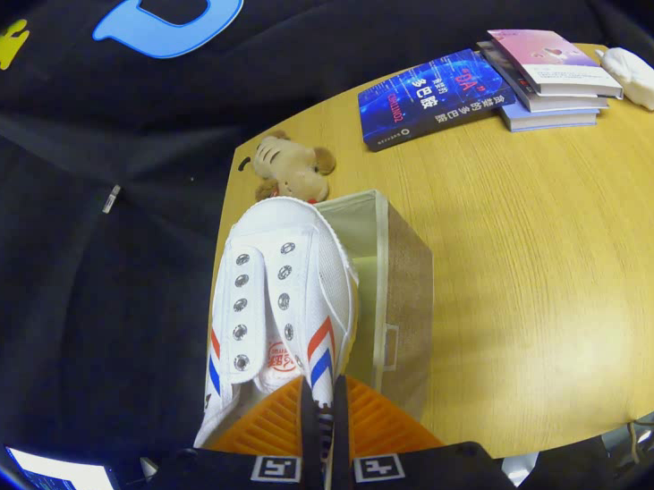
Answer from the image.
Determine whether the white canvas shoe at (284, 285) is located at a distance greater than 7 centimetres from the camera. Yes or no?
yes
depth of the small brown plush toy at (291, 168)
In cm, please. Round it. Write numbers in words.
fifty-one centimetres
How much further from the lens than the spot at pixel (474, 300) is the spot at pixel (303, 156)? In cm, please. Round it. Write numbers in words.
twenty-one centimetres
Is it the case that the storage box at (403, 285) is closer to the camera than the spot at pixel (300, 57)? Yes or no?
yes
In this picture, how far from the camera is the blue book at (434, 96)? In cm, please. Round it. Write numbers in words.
forty centimetres
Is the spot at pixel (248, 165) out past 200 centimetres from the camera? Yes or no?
no
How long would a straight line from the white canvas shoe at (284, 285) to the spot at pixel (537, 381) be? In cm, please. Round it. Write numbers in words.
thirty-one centimetres
